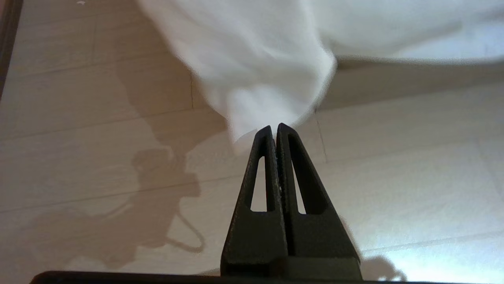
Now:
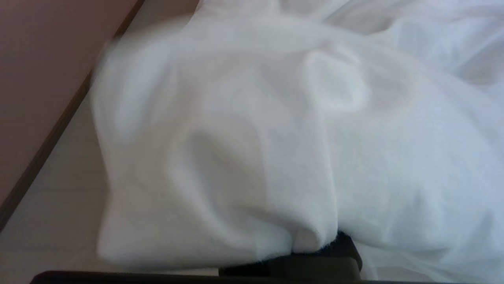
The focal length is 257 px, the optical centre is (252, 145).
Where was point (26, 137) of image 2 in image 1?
out of view
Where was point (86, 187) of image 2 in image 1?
[57, 65]
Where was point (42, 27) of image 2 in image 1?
out of view
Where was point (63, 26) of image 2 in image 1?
out of view
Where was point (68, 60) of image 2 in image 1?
out of view
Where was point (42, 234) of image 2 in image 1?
[28, 120]
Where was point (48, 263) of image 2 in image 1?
[44, 144]
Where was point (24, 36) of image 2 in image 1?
out of view
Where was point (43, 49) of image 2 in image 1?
out of view
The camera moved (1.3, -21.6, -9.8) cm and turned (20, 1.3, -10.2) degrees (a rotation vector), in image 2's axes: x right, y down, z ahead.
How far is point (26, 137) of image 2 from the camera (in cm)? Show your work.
In image 1: out of view, so can't triangulate
Estimated depth ≈ 88.6 cm
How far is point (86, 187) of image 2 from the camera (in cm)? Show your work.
In image 1: (57, 65)
Lens distortion: small
With the camera's turn undone = (57, 65) rotated by (-20, -1.3, 10.2) degrees = (70, 124)
Parallax in y = 124 − 187 = -63 px
Pixels from centre = 124 − 145 = -21 px
Depth = (focal length × move down − pixels from centre × move ahead) / parallax = (257 × (-21.6) − (-21) × (-9.8)) / (-63) = (-5551.2 − 205.8) / (-63) = -5757 / (-63) = 91.4 cm
